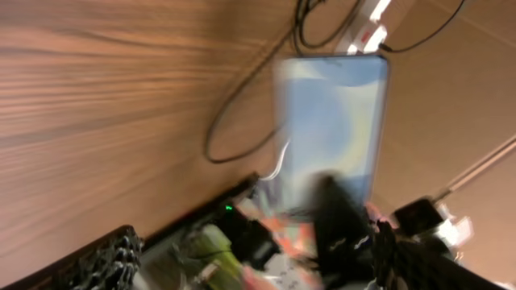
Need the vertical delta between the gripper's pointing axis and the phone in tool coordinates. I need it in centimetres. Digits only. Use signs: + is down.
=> -1.7
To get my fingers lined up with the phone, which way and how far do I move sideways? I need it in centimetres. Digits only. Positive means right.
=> 5.9
